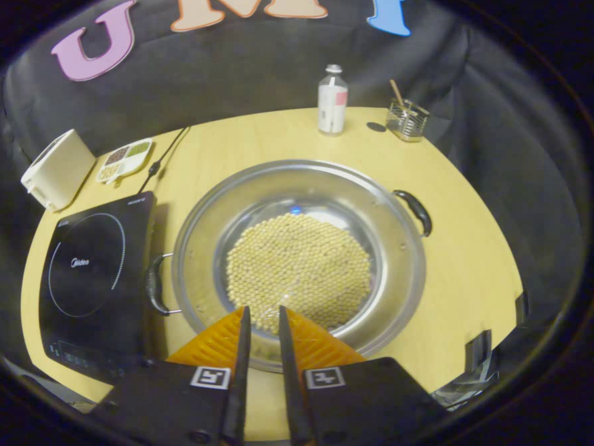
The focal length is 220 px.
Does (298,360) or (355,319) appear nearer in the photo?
(298,360)

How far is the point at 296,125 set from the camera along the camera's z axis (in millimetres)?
497

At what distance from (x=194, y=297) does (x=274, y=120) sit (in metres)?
0.52

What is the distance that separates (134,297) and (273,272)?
18.5 cm

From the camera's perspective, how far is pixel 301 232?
1.022ft

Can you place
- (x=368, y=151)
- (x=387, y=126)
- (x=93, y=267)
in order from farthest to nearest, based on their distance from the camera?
(x=387, y=126), (x=368, y=151), (x=93, y=267)

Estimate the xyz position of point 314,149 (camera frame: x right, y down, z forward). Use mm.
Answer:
(42, -177, 435)

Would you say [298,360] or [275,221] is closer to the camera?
[298,360]

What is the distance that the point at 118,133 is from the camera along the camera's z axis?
1.338 ft

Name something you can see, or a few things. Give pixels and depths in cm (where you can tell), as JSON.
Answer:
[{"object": "table", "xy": [459, 258]}, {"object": "steel pot", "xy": [299, 258], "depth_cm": 28.7}]

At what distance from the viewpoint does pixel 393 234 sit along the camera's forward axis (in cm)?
26.0

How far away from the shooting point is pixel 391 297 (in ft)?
0.74

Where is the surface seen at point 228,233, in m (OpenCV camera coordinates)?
(-0.097, 0.017, 0.292)

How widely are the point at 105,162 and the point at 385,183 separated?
70.7cm

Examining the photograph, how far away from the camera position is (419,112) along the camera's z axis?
0.42 metres

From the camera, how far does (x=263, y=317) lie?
233 mm

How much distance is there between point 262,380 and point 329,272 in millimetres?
178

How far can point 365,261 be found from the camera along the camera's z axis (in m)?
0.28
